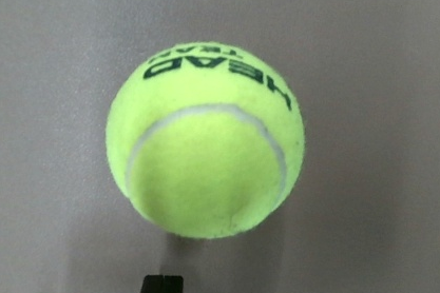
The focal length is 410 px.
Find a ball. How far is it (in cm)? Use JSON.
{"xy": [206, 140], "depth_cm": 11.3}
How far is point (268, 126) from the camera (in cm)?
11.6
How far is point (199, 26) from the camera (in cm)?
16.4
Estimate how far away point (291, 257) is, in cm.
16.8
